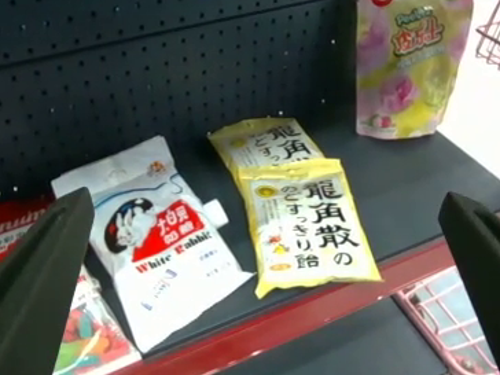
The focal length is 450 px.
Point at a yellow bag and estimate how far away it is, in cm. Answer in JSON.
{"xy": [305, 225], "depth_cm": 51.0}
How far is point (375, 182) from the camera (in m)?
0.599
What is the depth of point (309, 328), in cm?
49.8
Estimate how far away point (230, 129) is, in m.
0.650
